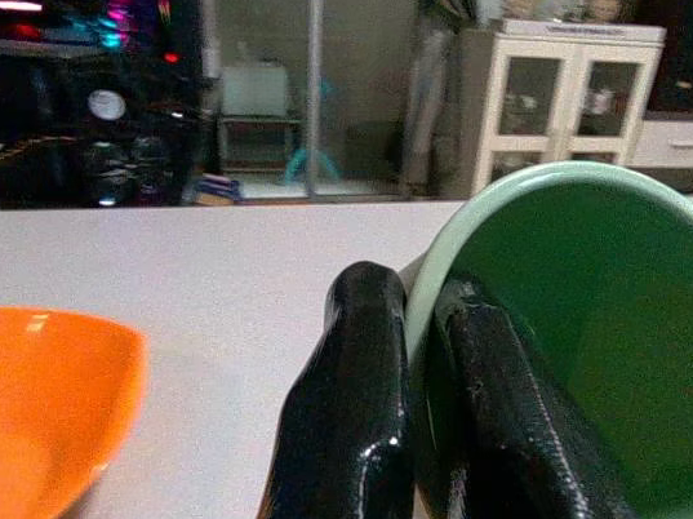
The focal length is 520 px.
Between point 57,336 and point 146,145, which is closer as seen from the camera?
point 57,336

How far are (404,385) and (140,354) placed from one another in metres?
0.237

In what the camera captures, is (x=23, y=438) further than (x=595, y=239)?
Yes

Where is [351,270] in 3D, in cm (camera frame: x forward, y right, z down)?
(8.7, 0.1, 0.2)

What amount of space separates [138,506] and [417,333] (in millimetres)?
230

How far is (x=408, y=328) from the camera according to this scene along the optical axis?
0.261ft

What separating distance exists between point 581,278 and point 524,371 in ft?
0.214

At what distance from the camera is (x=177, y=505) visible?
0.830 ft

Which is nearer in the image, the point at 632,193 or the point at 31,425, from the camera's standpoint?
the point at 632,193

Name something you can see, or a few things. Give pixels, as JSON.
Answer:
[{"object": "green bowl", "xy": [574, 371]}]

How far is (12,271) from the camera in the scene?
1.470 ft

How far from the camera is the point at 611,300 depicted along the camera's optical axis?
0.120 metres

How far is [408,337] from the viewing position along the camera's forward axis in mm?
79

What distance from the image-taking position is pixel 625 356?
124 mm

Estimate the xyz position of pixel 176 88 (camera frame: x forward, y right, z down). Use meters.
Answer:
(0.961, -0.314, -0.316)

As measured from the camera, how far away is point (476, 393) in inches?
2.47

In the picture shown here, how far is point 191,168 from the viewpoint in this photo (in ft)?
2.768

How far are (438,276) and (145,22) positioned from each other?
110.9cm
